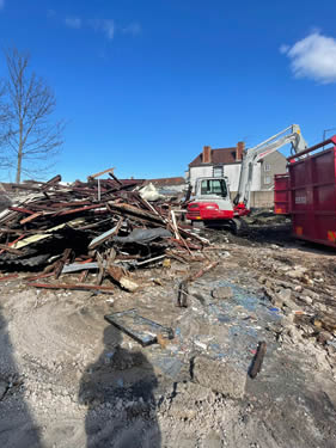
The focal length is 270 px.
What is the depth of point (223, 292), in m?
4.242
